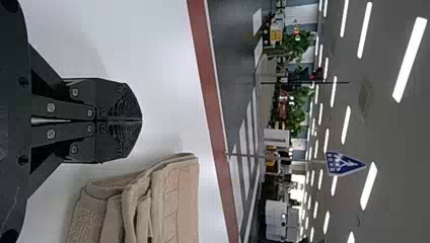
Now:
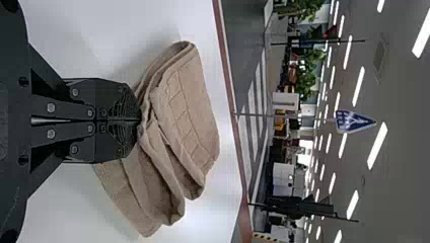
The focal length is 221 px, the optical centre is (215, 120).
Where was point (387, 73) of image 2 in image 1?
[372, 114]
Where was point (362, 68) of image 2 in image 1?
[348, 107]
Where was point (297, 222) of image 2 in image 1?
out of view
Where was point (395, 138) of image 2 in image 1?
[385, 178]
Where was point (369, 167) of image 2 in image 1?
[362, 208]
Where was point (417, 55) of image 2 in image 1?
[397, 100]
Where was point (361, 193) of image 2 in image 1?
[356, 234]
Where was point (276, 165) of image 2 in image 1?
[268, 203]
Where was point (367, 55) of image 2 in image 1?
[352, 96]
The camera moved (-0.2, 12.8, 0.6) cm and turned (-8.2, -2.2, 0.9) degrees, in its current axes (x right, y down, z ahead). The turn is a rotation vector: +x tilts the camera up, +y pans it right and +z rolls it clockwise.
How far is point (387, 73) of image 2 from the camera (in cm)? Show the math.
Match in image 1: (372, 114)
Lens distortion: small
Corrected for the turn = (372, 114) rotated by (8.2, 2.2, -0.9) degrees = (387, 79)
Disparity in y = 79 - 73 = 6 px, too small to triangulate
Estimated depth ≈ 438.8 cm
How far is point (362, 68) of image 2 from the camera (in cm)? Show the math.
Match in image 1: (348, 107)
Lens distortion: small
Corrected for the turn = (348, 107) rotated by (8.2, 2.2, -0.9) degrees = (362, 72)
Disparity in y = 72 - 68 = 4 px, too small to triangulate
Estimated depth ≈ 603.9 cm
